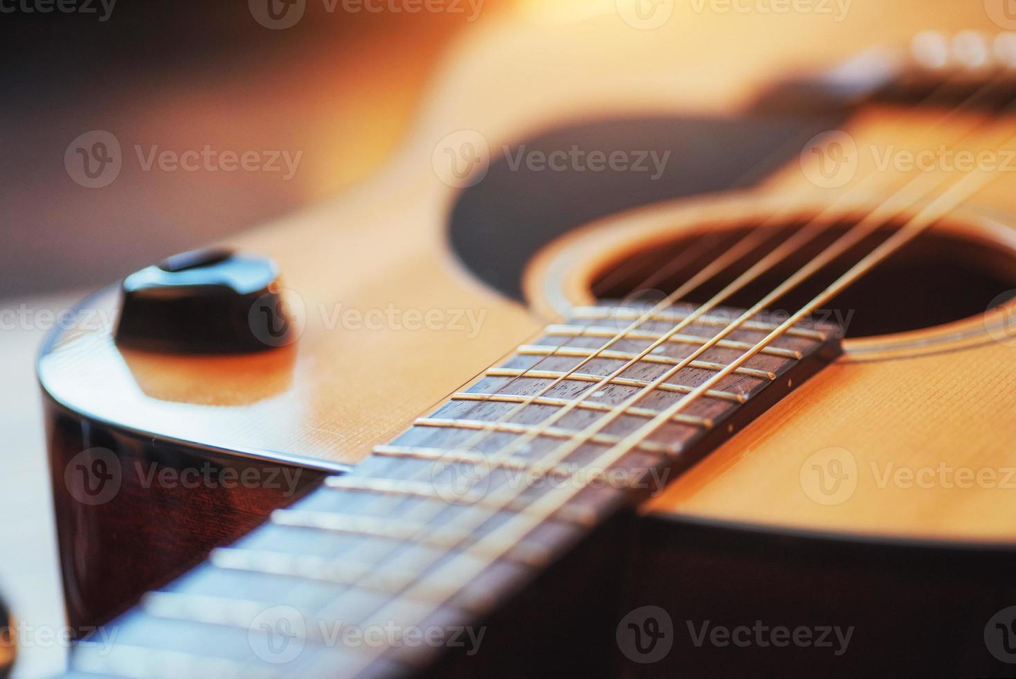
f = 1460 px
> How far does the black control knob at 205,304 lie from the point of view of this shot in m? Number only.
0.279
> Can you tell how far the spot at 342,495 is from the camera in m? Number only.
0.219
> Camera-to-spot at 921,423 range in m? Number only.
0.241
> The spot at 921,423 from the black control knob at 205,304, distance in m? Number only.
0.134
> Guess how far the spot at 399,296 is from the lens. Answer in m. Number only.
0.308
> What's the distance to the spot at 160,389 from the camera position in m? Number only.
0.264
